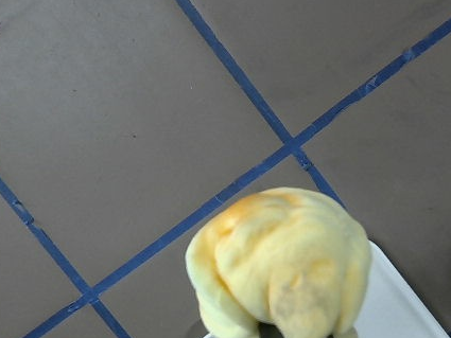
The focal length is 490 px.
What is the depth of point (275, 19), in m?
0.44
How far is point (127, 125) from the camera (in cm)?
45.1
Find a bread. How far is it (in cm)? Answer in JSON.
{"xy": [282, 259], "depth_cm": 15.7}
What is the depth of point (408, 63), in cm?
44.0
